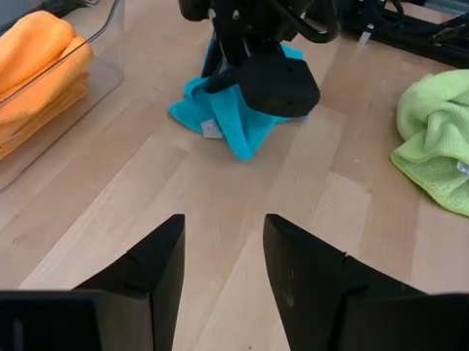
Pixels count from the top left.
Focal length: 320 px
Input: For a robot that picked up the towel at (447, 157), which way would it carry it to reach the white care label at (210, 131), left or right in the frame?
Output: Left.
Input: Would the cloth at (7, 66) need to be nudged right or left to be horizontally centred in the image?
Output: Right.
Input: Going by the picture alone, is the white care label up or down from the cloth at (7, 66)? One word.
Output: Down.
Input: On screen, must the cloth at (7, 66) move down or up to reach the towel at (447, 157)?
Output: Down.
